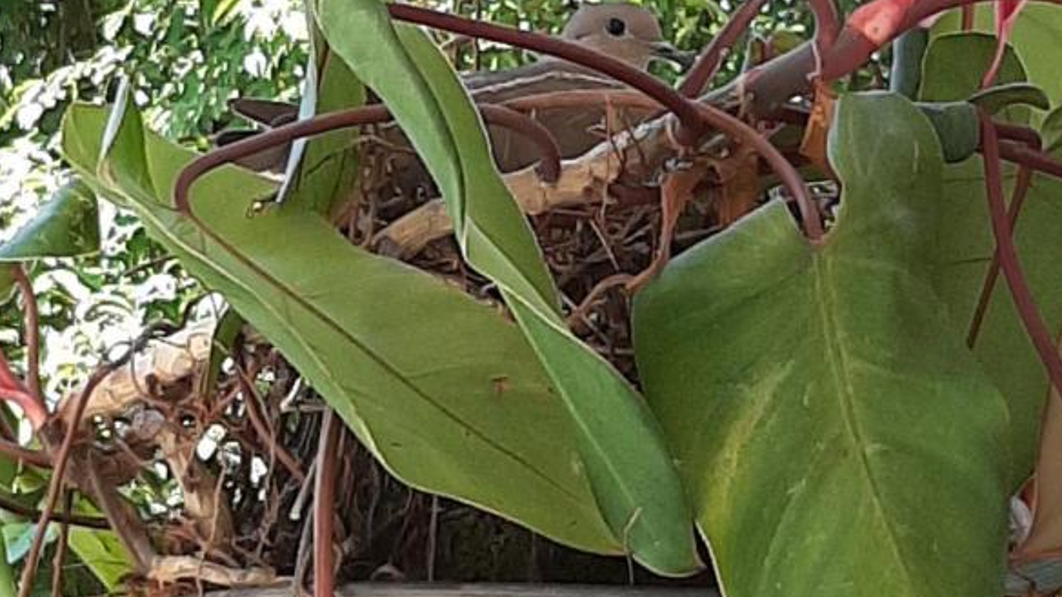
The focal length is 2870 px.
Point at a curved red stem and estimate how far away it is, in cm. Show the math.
Position in the image: (630, 79)
Edges: (390, 2), (819, 210)
Span in pixels = sqrt((819 - 390)^2 + (210 - 2)^2) = 477 px
Actual span ≈ 19.4 cm
Distance from the camera = focal length * actual span / span in pixels = 2870 * 19.4 / 477 = 116.7 cm
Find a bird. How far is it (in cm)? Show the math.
Position in the image: (530, 90)
Edges: (217, 141), (686, 53)
Span in pixels = sqrt((686 - 217)^2 + (141 - 53)^2) = 477 px
Actual span ≈ 24.0 cm
Distance from the camera = focal length * actual span / span in pixels = 2870 * 24.0 / 477 = 144.4 cm
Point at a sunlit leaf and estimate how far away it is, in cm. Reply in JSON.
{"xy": [515, 270], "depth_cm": 102.1}
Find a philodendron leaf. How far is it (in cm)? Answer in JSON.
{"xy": [853, 475], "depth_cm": 108.0}
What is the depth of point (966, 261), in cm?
123.1
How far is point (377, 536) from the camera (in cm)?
131.5
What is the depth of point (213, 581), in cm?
132.9
